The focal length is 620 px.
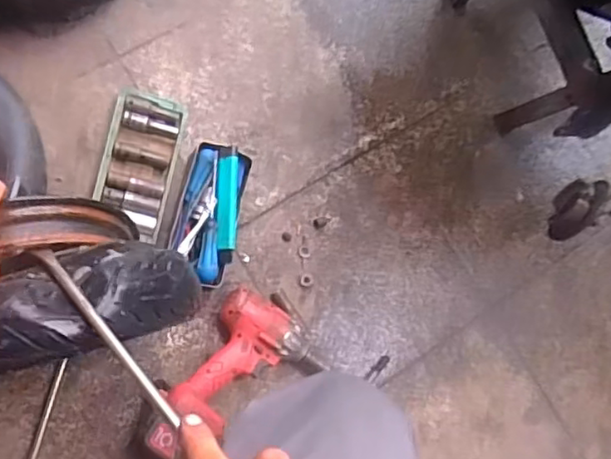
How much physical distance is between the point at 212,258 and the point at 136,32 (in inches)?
13.89

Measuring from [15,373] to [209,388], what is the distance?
0.837 feet

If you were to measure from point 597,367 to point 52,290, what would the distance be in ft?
2.863

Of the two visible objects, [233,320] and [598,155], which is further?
[598,155]

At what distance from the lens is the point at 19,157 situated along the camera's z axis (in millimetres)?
733

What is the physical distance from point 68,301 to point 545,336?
0.786m

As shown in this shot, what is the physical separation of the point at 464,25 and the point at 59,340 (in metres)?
0.860

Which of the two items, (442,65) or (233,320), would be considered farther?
(442,65)

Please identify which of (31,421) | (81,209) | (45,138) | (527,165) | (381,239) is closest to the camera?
(81,209)

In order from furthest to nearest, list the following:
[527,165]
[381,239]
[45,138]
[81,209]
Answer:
[527,165], [381,239], [45,138], [81,209]

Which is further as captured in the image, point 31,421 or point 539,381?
point 539,381

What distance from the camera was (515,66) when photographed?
1.125 metres

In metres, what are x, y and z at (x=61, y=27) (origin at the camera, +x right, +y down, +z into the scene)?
(-0.347, -0.283, 0.847)

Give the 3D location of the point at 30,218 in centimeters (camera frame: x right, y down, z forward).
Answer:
(-25.1, -1.1, 53.0)

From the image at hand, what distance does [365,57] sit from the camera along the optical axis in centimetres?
101.4

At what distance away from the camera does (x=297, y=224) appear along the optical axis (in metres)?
0.930

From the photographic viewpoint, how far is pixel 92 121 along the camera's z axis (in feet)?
2.780

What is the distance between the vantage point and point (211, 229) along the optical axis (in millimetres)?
821

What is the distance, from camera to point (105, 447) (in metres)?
0.774

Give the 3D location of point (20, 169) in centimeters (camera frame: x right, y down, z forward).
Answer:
(-35.8, -7.6, 73.1)

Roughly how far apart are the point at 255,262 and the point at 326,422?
354mm

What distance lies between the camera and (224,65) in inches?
36.87

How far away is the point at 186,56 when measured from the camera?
91.9cm
